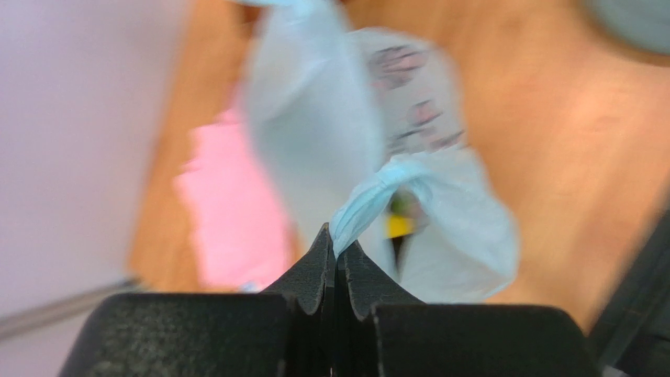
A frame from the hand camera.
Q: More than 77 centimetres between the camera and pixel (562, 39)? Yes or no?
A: no
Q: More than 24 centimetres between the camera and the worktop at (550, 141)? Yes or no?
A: yes
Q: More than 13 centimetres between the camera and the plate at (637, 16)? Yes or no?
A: yes
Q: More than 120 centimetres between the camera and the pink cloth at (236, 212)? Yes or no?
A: no
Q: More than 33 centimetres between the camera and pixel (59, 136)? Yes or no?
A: yes
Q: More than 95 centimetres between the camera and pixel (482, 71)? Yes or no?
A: no
